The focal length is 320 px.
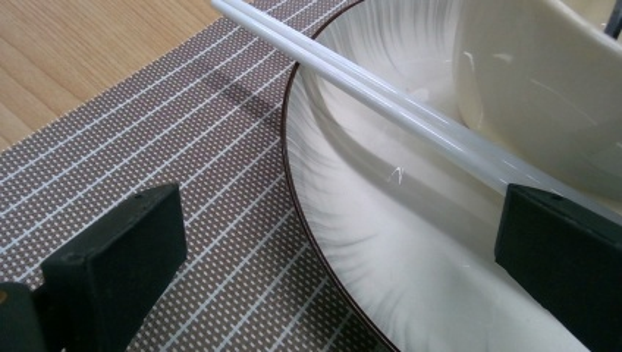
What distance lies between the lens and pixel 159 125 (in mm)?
137

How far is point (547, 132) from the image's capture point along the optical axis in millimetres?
84

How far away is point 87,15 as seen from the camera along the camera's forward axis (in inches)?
6.65

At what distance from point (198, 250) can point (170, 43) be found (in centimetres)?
11.2

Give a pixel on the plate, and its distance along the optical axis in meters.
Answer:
(410, 292), 0.099 meters

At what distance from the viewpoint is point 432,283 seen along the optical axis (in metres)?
0.104

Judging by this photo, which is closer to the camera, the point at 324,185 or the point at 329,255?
the point at 329,255

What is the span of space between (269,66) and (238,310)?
113mm

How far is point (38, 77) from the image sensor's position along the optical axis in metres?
0.145

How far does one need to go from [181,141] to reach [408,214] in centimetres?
9.6

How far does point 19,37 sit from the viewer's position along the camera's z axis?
0.157 m

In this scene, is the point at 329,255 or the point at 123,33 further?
the point at 123,33

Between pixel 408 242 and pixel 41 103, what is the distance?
0.163 metres

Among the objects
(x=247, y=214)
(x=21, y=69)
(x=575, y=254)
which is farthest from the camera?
(x=21, y=69)

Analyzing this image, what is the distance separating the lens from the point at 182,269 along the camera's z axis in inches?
4.24

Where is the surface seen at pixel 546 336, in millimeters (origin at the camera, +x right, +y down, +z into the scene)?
(73, 50, 99)

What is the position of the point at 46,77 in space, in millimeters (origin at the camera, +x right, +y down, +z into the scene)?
(-122, -45, 146)

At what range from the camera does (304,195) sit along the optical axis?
93mm
